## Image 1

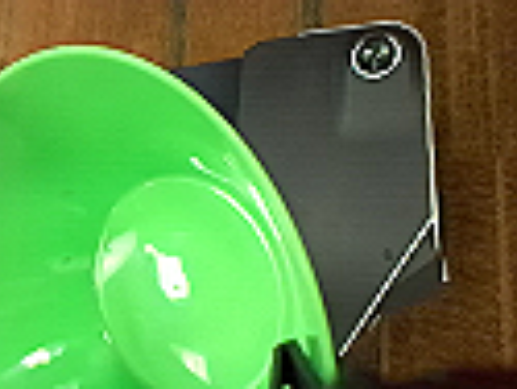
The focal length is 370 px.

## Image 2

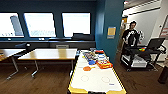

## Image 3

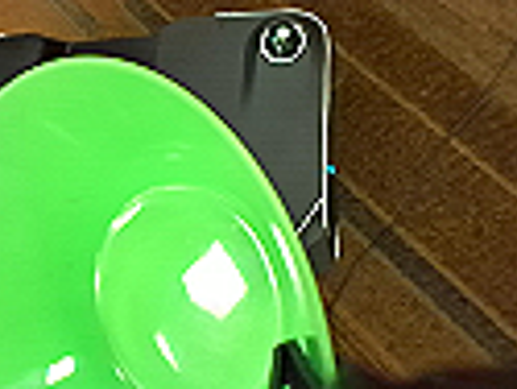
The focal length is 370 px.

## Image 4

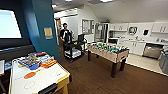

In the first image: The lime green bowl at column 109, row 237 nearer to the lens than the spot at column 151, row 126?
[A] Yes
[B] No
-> B
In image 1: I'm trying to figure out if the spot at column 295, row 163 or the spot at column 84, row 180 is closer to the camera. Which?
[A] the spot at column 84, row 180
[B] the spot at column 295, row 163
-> A
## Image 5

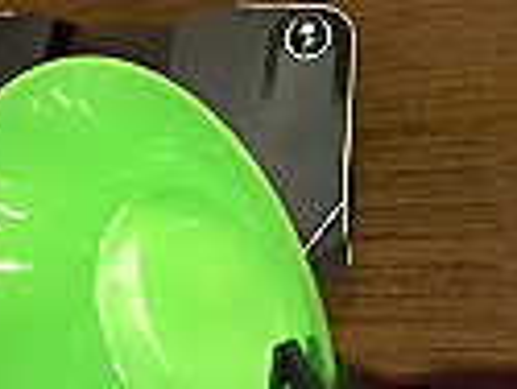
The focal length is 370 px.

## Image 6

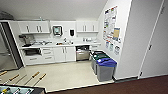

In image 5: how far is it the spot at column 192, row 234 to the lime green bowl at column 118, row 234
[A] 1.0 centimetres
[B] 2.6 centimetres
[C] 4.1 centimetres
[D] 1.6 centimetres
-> C
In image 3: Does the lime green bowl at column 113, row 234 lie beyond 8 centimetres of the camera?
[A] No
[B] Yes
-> B
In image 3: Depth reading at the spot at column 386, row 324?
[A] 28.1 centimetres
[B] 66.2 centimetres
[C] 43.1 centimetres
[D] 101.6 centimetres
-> B
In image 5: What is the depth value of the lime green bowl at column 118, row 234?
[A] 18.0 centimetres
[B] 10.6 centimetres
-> A
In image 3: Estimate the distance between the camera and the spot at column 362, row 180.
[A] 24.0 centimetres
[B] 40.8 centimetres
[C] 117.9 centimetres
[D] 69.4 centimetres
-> D
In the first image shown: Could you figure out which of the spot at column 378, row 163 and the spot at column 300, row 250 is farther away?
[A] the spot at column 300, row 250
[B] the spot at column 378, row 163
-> B
